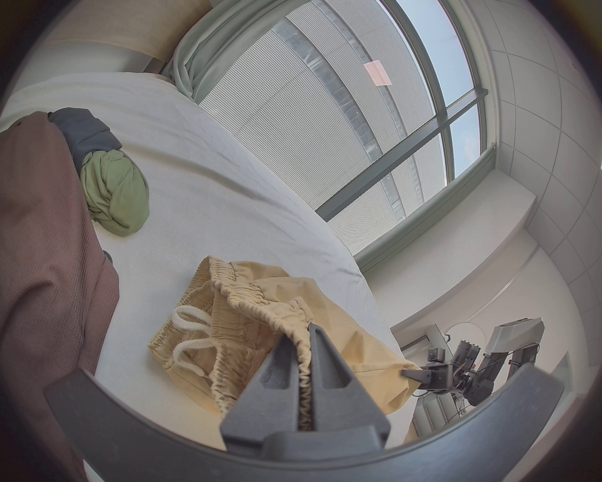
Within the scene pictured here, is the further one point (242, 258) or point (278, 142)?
point (278, 142)

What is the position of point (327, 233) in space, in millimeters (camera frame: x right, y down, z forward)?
(189, -57, 1152)

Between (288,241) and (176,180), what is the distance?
1.170 ft

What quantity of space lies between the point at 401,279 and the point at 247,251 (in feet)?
6.620

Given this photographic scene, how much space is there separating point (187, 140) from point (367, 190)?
1.396 m

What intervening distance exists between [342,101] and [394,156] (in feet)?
2.139

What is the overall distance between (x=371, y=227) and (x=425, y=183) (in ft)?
2.651

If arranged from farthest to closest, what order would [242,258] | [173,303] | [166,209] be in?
[242,258] > [166,209] > [173,303]

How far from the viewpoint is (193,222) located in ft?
0.820

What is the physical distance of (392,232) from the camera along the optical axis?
5.495ft

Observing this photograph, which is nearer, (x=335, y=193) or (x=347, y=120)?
(x=347, y=120)

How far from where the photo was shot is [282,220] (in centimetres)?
58.9

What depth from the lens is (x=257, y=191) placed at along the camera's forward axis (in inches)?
21.98

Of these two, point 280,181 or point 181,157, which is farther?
point 280,181

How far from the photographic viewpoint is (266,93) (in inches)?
30.99

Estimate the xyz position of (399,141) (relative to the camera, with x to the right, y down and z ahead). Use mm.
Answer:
(914, -919, 1208)

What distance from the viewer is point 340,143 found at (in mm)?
1145

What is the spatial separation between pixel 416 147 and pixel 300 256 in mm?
1476

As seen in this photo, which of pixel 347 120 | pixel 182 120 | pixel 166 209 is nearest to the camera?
pixel 166 209

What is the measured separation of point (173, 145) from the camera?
30.4cm

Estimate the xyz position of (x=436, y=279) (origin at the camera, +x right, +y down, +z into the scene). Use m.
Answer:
(1.569, 0.439, 1.506)

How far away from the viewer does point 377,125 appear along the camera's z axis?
3.547 ft

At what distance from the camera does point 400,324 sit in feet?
5.459
